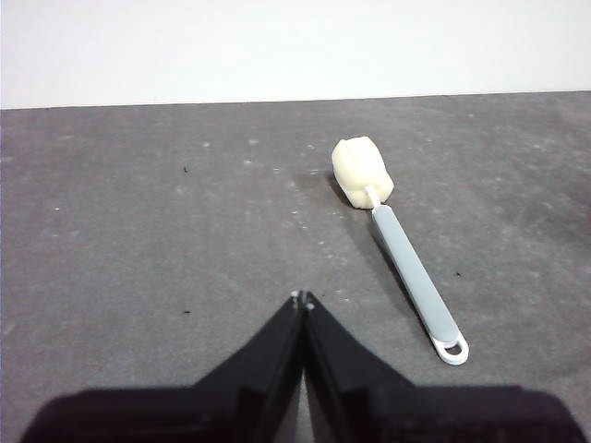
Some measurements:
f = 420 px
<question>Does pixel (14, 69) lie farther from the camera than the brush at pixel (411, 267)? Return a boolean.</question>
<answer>True</answer>
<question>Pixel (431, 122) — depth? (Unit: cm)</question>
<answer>69.4 cm</answer>
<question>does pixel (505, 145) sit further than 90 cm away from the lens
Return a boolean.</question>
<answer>False</answer>
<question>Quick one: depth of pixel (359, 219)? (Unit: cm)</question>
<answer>42.2 cm</answer>
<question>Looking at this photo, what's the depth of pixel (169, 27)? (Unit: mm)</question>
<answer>650 mm</answer>
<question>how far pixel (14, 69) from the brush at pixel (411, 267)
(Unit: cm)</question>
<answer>65.9 cm</answer>
